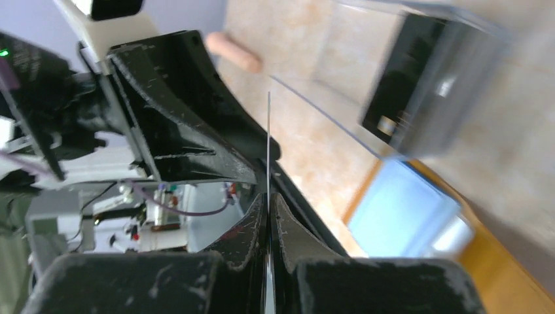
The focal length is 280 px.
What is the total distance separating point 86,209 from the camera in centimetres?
80.2

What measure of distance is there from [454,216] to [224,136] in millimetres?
184

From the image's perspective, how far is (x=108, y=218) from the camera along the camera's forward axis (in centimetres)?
134.8

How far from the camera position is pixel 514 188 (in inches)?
6.90

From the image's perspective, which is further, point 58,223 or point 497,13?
point 58,223

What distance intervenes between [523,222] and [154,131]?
9.78 inches

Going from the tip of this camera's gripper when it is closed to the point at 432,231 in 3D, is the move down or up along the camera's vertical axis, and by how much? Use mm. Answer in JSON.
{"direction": "down", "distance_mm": 36}

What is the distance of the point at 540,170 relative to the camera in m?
0.164

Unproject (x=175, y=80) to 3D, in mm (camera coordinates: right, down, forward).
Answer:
(-80, -62, 221)

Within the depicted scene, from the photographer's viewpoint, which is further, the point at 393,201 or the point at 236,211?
the point at 236,211

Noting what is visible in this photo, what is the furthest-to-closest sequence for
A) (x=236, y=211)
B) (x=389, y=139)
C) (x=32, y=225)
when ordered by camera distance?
1. (x=32, y=225)
2. (x=236, y=211)
3. (x=389, y=139)

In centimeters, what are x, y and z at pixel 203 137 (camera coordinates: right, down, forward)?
(-5.1, -1.5, 19.5)

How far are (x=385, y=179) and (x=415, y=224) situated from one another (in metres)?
0.047

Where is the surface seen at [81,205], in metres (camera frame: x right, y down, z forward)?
(-0.556, 0.133, 0.793)

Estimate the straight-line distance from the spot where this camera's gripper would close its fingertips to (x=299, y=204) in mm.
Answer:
250

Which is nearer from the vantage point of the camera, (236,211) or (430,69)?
(430,69)

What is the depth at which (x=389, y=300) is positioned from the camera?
30 millimetres

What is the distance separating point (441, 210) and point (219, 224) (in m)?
0.566

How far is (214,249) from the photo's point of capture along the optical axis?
0.244ft

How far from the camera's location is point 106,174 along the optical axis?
475 mm

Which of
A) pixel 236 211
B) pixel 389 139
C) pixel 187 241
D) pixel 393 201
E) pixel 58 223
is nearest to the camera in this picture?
pixel 389 139

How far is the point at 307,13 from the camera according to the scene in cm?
36.8

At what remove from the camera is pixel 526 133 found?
0.556ft

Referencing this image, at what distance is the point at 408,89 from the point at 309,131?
0.182 metres

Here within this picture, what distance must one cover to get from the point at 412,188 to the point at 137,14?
0.252 m

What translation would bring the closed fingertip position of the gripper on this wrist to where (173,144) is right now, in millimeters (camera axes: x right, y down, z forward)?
(-74, -31, 61)

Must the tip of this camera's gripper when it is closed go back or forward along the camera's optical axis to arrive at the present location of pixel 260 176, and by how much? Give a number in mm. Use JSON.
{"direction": "forward", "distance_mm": 47}
